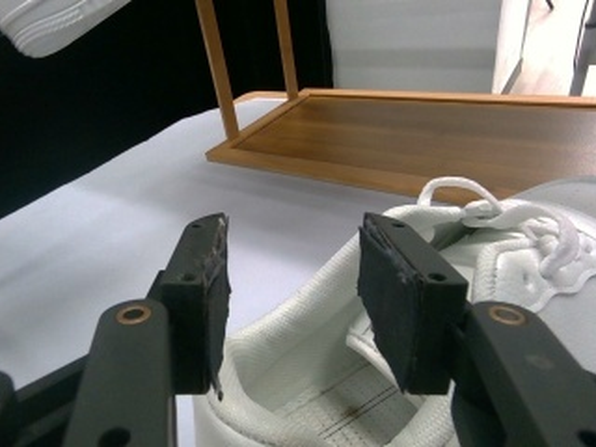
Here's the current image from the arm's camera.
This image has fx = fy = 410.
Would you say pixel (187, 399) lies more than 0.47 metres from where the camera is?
no
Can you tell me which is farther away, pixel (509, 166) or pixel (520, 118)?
pixel (520, 118)
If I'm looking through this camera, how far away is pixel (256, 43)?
1.620 metres
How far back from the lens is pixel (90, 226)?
0.396 metres
